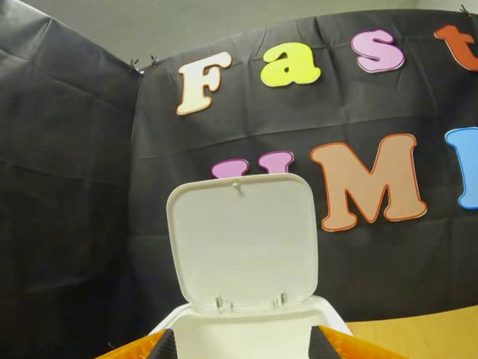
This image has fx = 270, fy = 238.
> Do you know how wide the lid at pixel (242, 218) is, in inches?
Best guess: 7.6 in.
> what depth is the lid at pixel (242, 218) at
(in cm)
Around 33.8 cm.
